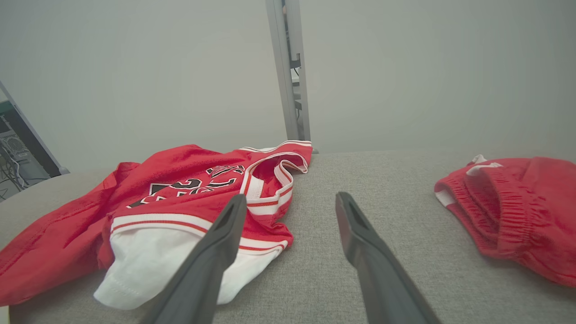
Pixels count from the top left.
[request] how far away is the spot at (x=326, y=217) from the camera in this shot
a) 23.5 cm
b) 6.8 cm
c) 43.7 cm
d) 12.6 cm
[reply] a)
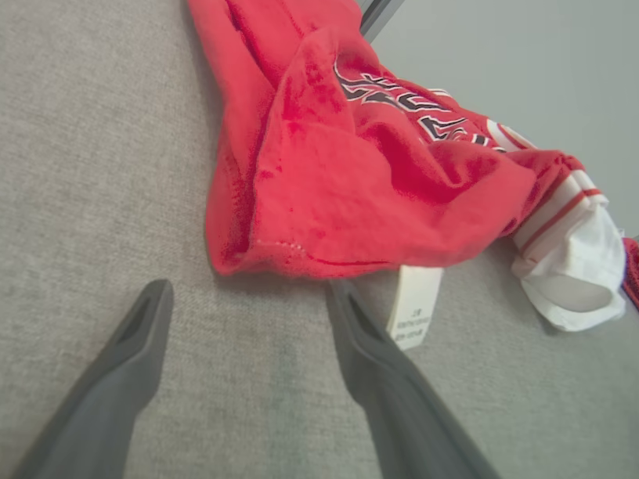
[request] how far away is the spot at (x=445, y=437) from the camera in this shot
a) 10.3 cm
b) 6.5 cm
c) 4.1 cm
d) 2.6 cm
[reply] b)
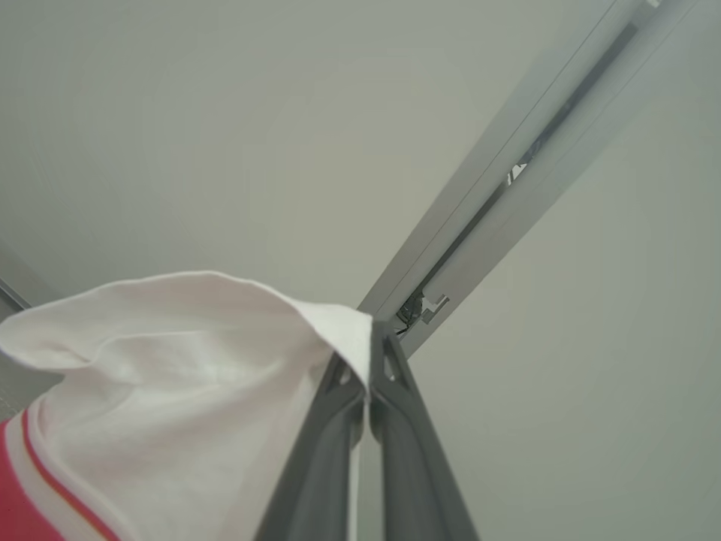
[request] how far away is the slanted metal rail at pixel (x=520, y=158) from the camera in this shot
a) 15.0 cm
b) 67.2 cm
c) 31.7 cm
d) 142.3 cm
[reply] c)
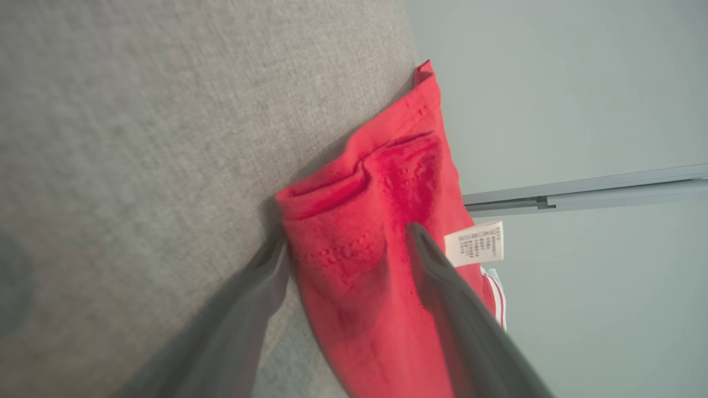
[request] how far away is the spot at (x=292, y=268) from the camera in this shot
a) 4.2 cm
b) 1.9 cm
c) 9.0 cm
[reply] c)
